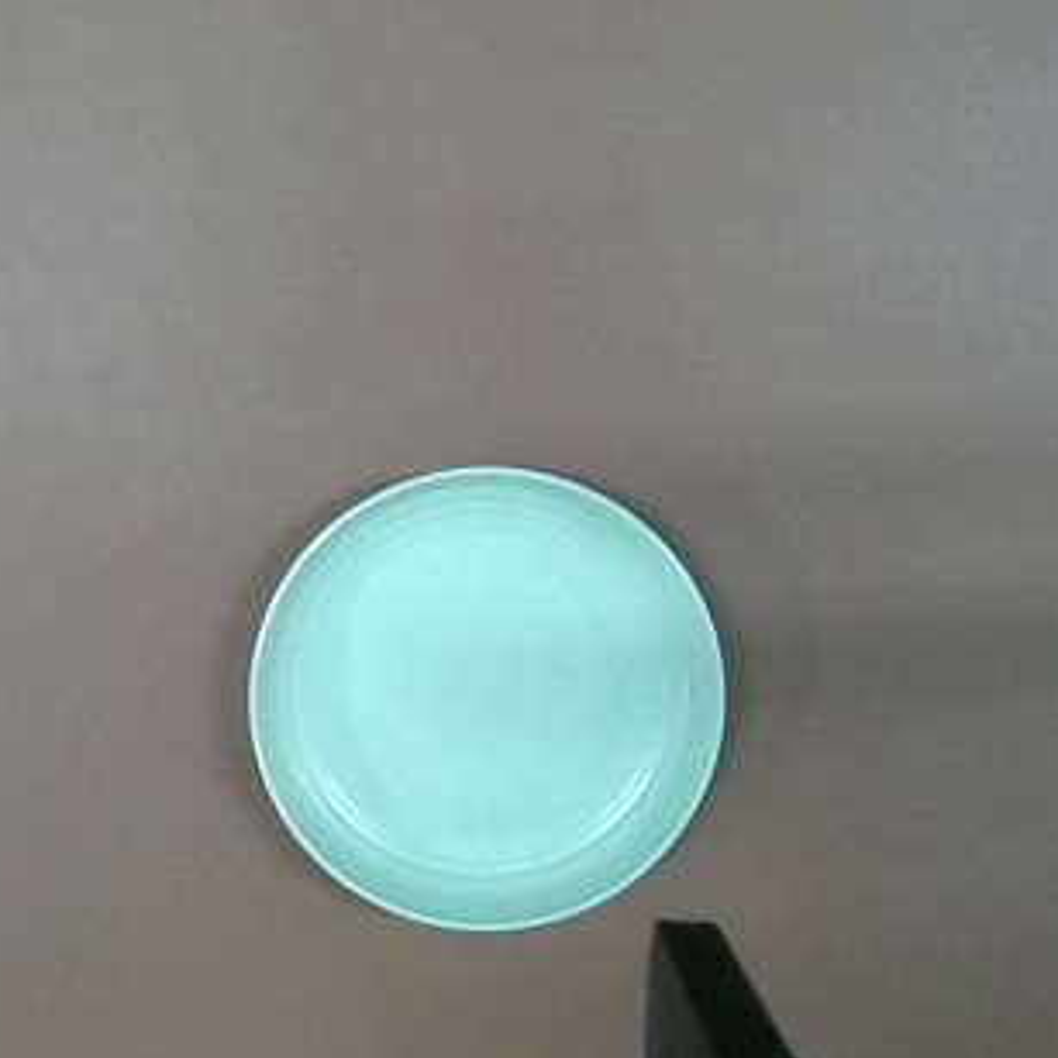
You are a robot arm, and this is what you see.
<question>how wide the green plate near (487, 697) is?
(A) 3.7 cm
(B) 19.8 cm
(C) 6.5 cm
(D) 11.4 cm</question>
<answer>B</answer>
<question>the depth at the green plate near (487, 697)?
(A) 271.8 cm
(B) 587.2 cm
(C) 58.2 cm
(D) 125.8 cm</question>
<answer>C</answer>
